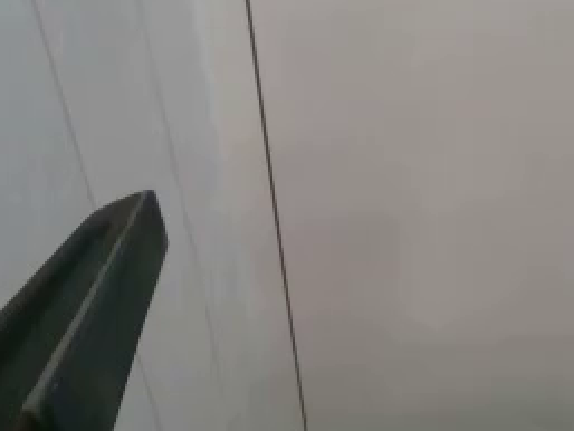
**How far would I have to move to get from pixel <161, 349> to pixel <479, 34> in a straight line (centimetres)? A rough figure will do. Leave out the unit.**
28

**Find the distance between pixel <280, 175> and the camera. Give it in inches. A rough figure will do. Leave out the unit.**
21

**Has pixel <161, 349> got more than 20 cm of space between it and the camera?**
Yes.

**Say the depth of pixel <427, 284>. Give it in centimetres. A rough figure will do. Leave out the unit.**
58

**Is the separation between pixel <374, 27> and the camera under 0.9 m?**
Yes.

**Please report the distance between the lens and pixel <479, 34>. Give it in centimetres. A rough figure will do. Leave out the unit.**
47

